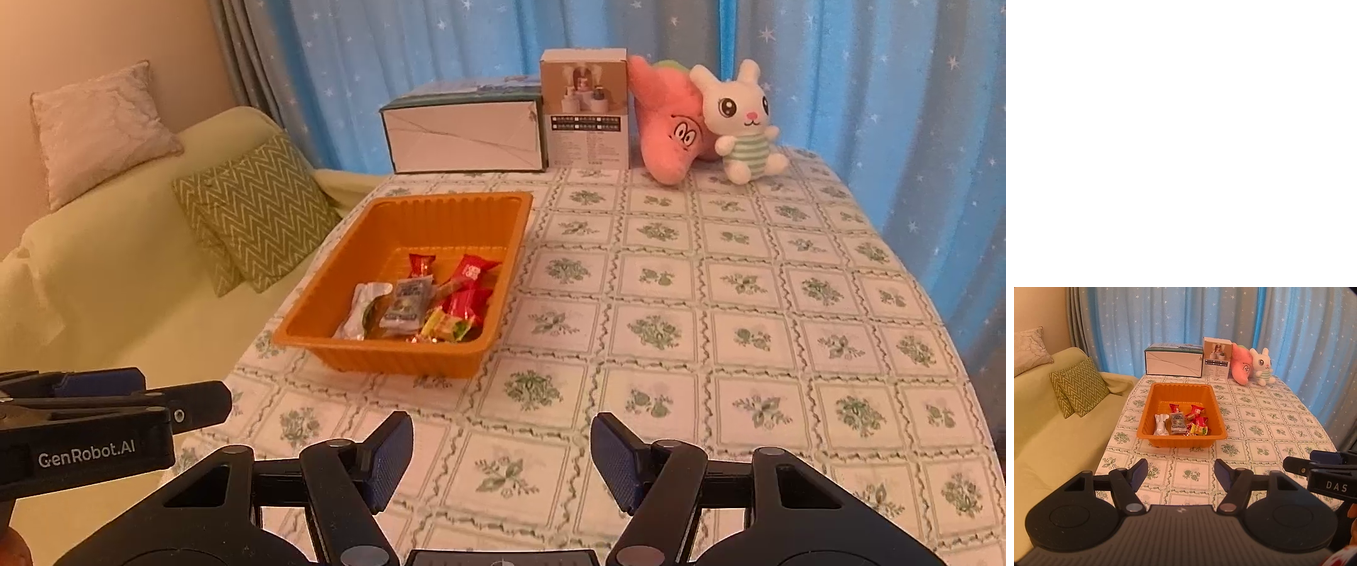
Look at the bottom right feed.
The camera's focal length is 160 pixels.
| depth to the orange plastic tray at (1147,415) | 0.432 metres. |
| the orange plastic tray at (1147,415) width | 0.217 metres. |
